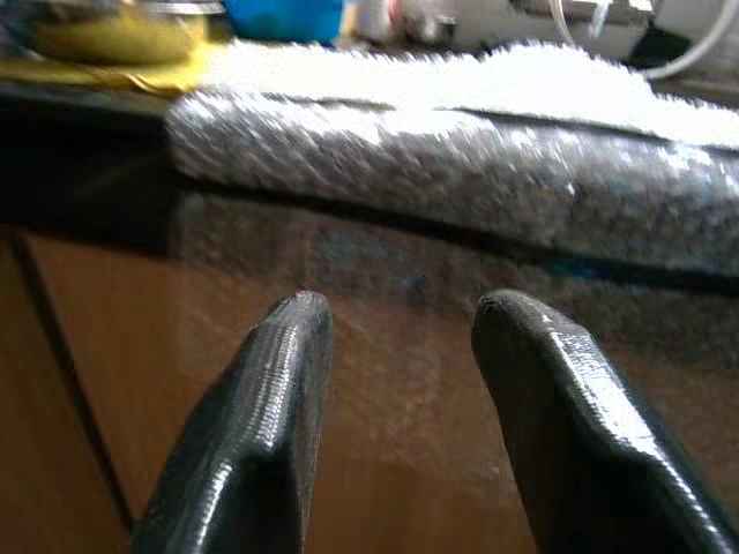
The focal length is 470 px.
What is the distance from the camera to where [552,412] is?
0.07 metres

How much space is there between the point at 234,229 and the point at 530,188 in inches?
6.51

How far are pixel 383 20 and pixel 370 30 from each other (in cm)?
2.4

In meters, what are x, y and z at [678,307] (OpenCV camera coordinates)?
(0.155, 0.014, 0.234)

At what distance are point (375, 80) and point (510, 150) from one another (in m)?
0.10

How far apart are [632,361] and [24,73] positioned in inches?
16.47

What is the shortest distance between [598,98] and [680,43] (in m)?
0.55

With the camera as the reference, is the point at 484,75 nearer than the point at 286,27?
Yes

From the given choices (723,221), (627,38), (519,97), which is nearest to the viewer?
(723,221)

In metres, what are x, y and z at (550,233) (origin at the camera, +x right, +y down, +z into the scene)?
(0.088, -0.023, 0.229)

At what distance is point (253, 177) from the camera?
0.835 feet

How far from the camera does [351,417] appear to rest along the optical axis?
297 millimetres

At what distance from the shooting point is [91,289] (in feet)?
1.29

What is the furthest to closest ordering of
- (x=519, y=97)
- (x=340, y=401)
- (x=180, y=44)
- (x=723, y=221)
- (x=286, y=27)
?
(x=286, y=27)
(x=180, y=44)
(x=340, y=401)
(x=519, y=97)
(x=723, y=221)

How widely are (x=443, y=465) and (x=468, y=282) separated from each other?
0.12 meters

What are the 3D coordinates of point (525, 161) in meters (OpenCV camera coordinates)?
(0.074, -0.057, 0.223)

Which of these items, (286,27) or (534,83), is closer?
(534,83)

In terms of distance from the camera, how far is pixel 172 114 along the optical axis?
25.7 centimetres

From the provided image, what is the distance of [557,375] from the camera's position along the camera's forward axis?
6.7cm

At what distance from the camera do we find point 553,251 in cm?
23.2

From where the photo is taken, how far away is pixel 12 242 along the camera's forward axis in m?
0.38

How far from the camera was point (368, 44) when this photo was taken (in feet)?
2.17

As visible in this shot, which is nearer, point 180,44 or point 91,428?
point 180,44
